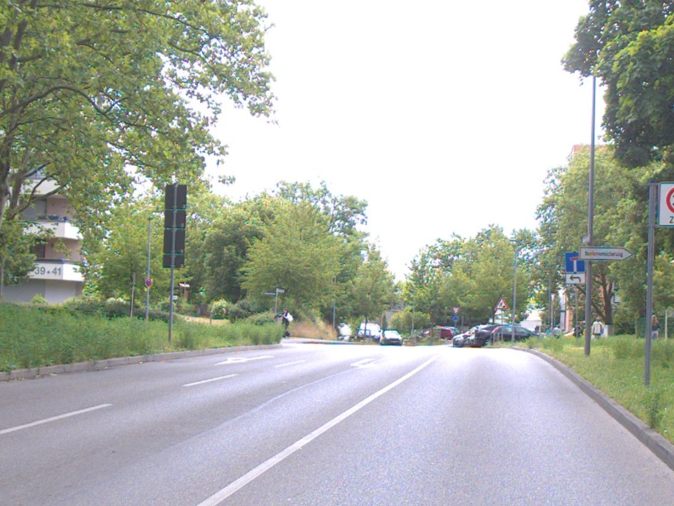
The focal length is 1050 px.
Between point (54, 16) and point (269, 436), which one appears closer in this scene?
point (269, 436)

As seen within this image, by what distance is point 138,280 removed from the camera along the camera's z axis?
58.0 metres

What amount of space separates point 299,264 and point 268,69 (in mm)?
40616

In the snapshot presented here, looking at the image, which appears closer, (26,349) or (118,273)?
(26,349)

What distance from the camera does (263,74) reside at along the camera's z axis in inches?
932

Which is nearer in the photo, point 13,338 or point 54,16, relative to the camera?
point 54,16

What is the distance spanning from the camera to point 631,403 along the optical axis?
1307 cm

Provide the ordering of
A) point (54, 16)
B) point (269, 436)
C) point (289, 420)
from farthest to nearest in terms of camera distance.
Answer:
point (54, 16) → point (289, 420) → point (269, 436)

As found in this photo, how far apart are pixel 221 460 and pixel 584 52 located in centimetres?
1400

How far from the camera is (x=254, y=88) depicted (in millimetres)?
23468

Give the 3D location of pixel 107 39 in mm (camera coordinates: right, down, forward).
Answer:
(-4858, -4304, 22201)

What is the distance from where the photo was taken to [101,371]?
63.3ft

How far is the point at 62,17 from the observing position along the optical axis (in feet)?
45.4

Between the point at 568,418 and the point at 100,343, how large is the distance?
11.0 meters

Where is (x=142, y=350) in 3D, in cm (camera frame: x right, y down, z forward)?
(-428, 206, 2299)

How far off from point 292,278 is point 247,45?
42027mm

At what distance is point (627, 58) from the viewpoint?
18.0m

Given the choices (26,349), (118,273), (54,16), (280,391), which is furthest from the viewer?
(118,273)

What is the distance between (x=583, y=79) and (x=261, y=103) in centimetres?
717

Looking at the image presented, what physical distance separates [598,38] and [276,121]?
7658 mm

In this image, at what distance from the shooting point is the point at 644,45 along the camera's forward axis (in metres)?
17.3

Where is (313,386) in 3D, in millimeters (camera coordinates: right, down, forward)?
(-386, 2044, 16793)

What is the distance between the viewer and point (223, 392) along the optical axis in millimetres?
15395
